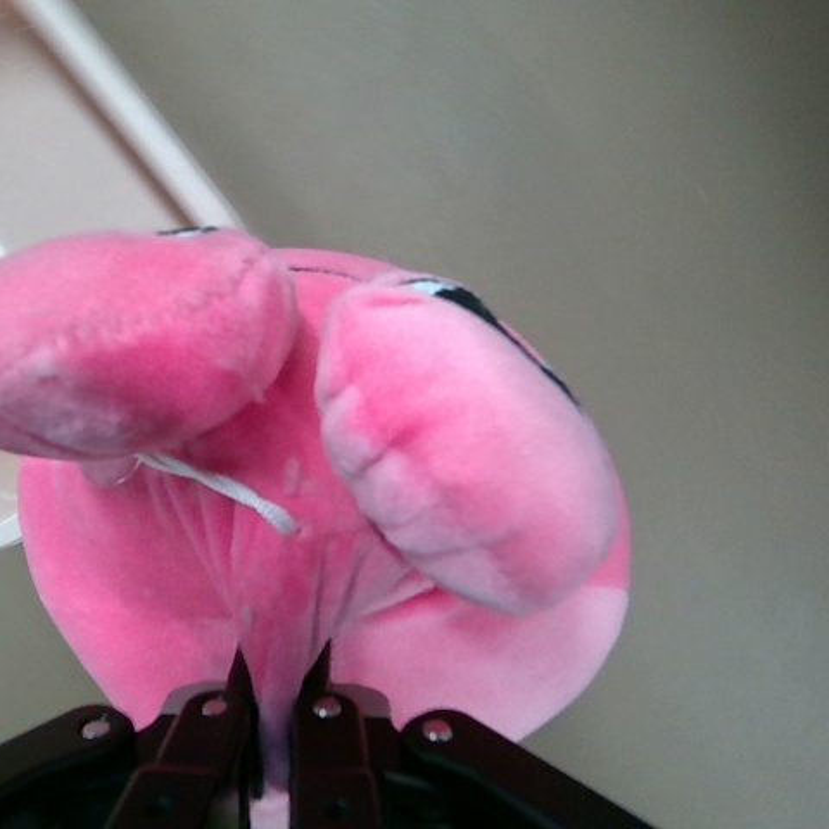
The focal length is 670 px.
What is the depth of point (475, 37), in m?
0.42
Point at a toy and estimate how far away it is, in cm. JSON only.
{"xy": [291, 449], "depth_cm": 13.3}
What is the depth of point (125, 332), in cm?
11.6
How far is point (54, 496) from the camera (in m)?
0.15
